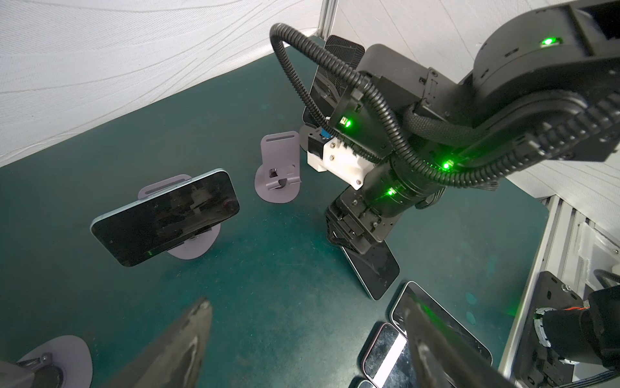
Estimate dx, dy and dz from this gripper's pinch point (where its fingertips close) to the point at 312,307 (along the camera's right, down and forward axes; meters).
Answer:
(0.009, 0.115, 0.224)

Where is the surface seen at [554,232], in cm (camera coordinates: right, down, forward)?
(51.3, 9.2, 45.0)

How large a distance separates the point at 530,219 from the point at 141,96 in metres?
0.830

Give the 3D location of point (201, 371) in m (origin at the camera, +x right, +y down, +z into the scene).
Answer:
(-0.128, 0.213, 0.267)

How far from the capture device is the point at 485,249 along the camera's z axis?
40.6cm

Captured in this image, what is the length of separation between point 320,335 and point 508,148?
0.297 metres

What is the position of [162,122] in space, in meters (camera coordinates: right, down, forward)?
(-0.282, -0.115, 0.426)

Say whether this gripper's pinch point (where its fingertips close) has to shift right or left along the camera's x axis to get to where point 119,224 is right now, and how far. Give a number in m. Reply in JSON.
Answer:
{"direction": "left", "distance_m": 0.201}

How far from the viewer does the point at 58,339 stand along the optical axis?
0.848 feet

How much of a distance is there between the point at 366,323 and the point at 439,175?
26.1 centimetres

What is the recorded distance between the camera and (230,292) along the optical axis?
0.311 m

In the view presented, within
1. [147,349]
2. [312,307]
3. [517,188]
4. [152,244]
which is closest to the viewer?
[147,349]

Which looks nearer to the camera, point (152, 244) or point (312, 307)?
point (152, 244)

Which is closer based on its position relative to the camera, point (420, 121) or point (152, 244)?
point (420, 121)

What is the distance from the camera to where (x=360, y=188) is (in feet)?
0.792

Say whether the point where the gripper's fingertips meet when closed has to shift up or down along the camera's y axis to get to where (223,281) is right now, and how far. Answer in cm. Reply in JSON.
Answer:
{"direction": "down", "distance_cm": 7.8}

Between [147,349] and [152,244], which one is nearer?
[147,349]

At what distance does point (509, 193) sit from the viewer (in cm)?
47.9

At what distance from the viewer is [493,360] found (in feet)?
1.058

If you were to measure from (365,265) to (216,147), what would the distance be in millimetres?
335

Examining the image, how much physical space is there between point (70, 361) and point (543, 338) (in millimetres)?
637

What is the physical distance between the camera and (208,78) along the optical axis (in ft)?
1.687

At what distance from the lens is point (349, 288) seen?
33.8 centimetres

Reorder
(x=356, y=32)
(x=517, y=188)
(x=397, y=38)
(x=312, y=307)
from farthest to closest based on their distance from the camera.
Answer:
1. (x=356, y=32)
2. (x=397, y=38)
3. (x=517, y=188)
4. (x=312, y=307)

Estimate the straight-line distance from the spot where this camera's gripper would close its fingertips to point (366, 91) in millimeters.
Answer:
120

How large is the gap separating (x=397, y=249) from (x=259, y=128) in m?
0.344

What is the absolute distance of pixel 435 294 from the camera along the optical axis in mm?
354
